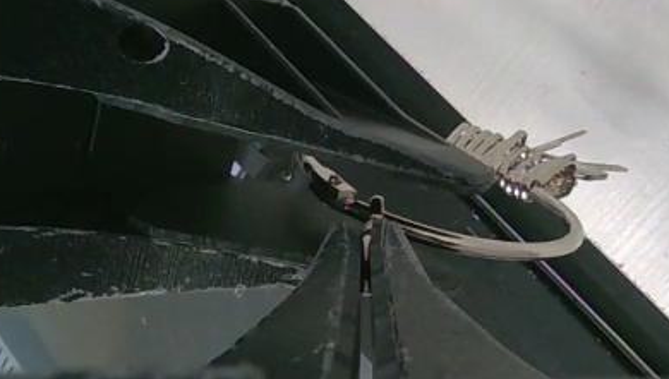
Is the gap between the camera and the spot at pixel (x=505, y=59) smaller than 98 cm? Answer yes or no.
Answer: Yes
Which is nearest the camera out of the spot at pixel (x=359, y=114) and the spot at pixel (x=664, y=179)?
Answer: The spot at pixel (x=359, y=114)
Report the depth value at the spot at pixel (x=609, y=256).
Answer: 38.1 cm
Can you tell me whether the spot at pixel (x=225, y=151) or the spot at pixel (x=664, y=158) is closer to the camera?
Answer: The spot at pixel (x=225, y=151)
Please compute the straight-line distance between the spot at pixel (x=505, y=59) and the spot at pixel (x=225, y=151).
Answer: 24.2 cm
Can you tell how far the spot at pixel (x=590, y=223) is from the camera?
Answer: 38.3 cm
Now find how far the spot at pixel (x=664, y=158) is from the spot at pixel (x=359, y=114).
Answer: 23.5 cm
